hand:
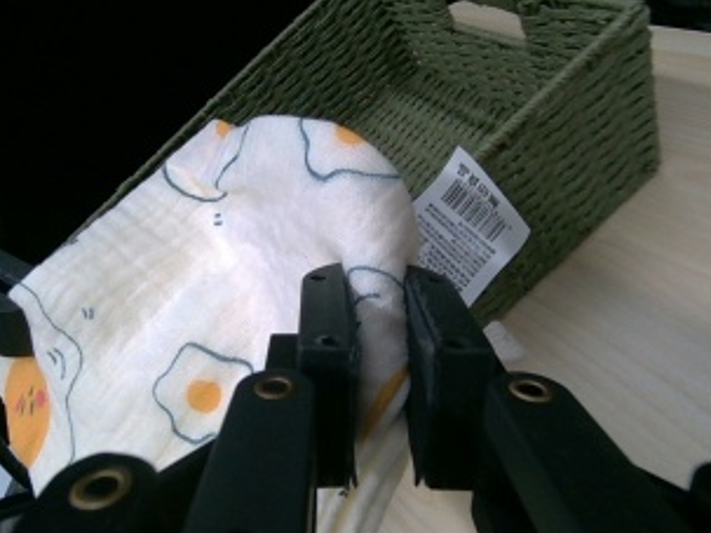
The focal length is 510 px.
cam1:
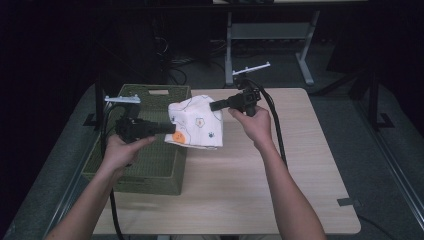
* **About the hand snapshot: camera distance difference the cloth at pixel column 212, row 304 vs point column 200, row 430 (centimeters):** 3.0
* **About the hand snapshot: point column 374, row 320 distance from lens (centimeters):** 9.7
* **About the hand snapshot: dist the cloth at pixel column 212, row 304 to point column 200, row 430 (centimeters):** 4.1
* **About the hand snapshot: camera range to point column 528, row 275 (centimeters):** 32.2
